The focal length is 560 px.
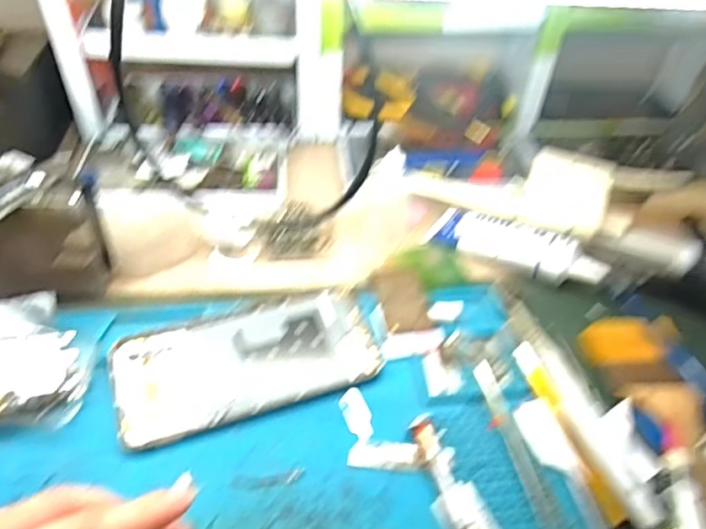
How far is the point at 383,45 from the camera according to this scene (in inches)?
23.54

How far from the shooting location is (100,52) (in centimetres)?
48.2

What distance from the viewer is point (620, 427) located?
333 mm

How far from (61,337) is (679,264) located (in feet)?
1.42

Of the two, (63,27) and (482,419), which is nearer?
(482,419)

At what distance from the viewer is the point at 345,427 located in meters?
0.34

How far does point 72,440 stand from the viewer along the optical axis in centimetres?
31.5

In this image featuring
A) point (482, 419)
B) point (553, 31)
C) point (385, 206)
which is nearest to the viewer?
point (482, 419)

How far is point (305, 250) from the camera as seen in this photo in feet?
1.46

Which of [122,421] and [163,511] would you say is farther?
[122,421]

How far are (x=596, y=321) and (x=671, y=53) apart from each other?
39.7 cm

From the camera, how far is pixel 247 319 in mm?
375

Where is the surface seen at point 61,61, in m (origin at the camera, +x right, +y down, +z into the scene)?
(-0.243, -0.170, 0.465)

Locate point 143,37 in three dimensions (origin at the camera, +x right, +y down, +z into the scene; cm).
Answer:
(-18.5, -20.1, 49.3)

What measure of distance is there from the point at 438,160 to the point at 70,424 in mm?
377

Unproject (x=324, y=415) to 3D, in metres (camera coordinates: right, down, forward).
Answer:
(-0.017, 0.093, 0.341)

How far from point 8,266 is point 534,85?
1.528 feet

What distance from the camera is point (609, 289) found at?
0.42 meters

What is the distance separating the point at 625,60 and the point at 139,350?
598 millimetres

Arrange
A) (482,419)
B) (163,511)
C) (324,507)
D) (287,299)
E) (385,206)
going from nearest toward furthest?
(163,511) < (324,507) < (482,419) < (287,299) < (385,206)

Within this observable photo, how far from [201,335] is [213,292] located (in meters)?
0.05

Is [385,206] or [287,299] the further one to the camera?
[385,206]

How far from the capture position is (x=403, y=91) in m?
0.56
